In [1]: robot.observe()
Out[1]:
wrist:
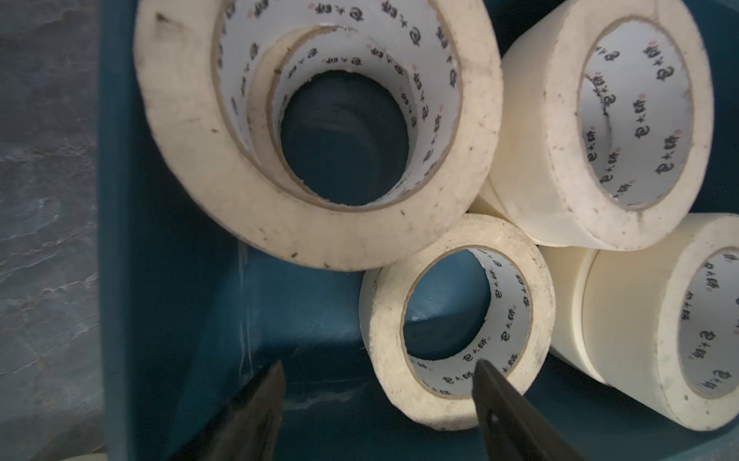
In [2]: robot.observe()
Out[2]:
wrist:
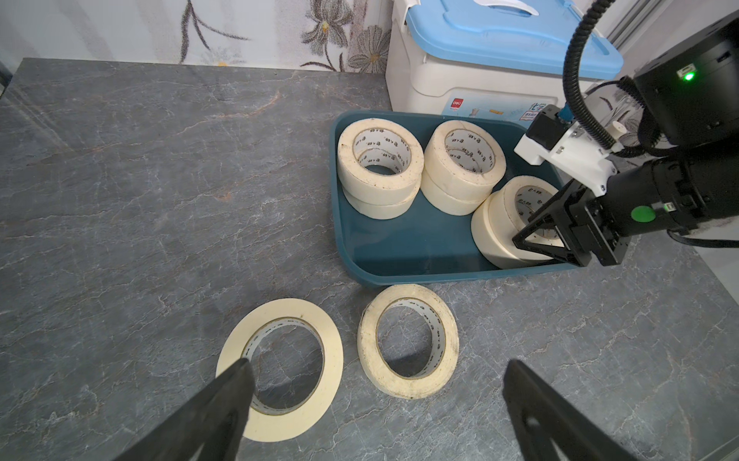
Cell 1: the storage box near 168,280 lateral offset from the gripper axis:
left 7.2 cm
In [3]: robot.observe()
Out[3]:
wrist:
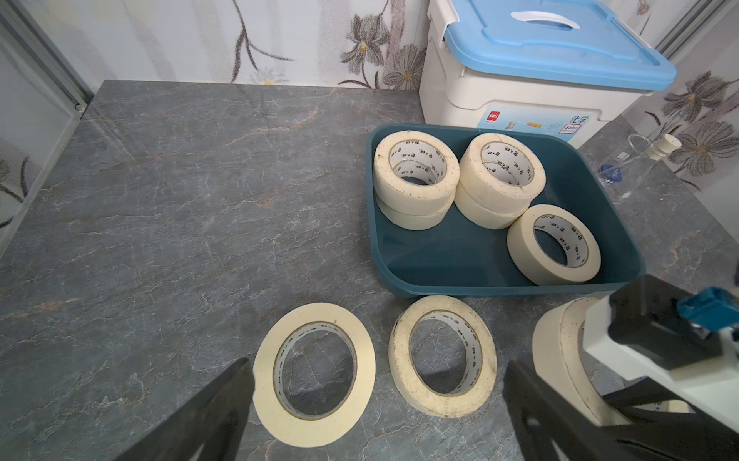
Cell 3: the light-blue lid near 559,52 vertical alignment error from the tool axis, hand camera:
up 13.0 cm
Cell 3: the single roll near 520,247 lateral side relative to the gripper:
right
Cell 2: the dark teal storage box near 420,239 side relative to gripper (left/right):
right
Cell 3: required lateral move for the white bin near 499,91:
right
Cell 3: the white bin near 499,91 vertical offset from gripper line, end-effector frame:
up 8.5 cm
